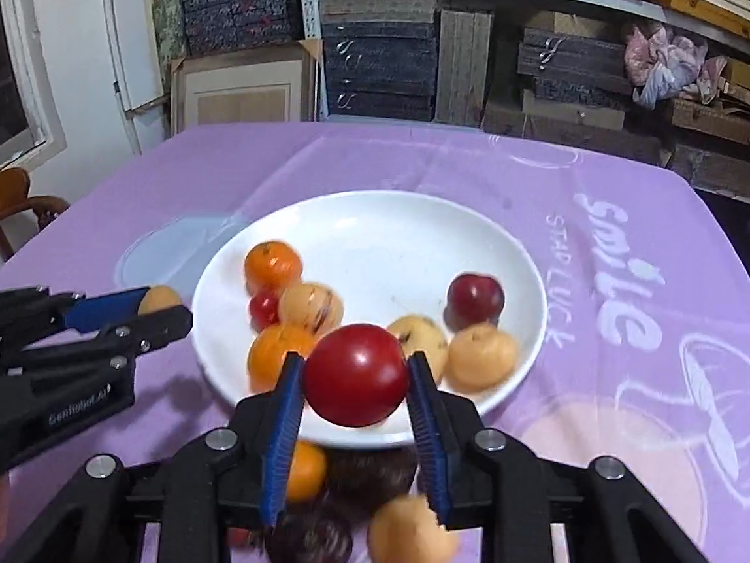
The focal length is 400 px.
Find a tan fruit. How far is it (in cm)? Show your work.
Location: (416, 331)
Edge pixels: (403, 316), (444, 370)
Size in pixels = √((444 - 403)² + (370 - 316)²) = 68 px
True size ≈ 4.0 cm
Distance = focal length × true size / size in pixels = 400 × 4.0 / 68 = 23.5 cm
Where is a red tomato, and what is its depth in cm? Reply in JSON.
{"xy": [354, 376], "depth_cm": 10.2}
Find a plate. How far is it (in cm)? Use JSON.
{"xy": [391, 252], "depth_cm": 35.8}
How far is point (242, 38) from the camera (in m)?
1.354
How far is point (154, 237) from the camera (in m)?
0.427
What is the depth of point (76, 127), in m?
1.118
